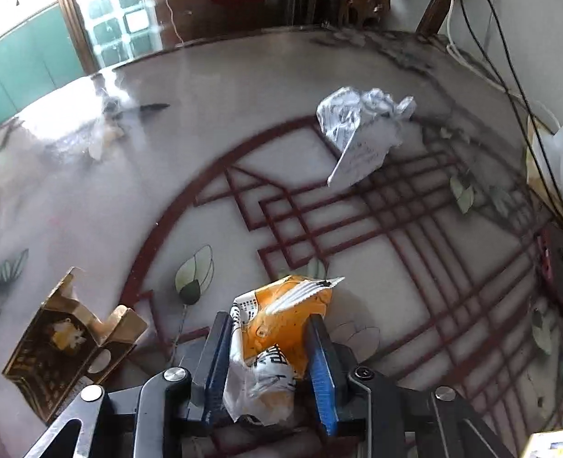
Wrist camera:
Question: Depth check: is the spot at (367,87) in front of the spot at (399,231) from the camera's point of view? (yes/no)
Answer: no

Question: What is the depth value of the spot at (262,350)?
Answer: 10.6 centimeters

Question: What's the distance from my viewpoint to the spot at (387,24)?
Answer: 50.4 centimeters

